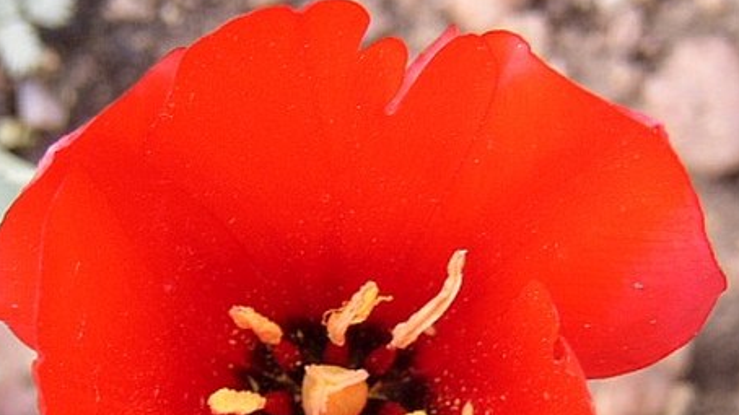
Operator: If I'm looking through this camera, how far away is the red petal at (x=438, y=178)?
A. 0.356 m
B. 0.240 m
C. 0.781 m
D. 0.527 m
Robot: B
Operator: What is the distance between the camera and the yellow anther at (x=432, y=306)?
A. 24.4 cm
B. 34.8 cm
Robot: A
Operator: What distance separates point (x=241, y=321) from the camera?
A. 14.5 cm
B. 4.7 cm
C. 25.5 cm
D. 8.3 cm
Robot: C
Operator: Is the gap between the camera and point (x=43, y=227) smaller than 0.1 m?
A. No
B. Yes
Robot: A
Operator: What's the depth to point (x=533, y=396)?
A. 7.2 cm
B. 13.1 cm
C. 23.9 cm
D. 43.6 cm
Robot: C
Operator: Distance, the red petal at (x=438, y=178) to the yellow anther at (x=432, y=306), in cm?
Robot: 1.5 cm
